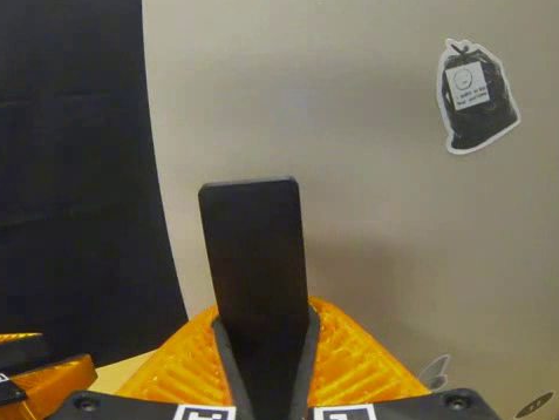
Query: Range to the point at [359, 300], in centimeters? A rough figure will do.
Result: approx. 16 centimeters
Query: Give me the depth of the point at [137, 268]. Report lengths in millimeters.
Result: approx. 1183 millimeters
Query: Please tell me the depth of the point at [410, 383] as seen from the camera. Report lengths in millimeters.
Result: approx. 88 millimeters
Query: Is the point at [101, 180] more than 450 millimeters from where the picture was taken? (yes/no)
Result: yes
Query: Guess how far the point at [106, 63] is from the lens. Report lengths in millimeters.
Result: approx. 1036 millimeters
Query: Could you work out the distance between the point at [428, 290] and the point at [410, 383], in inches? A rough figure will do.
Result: approx. 3 inches
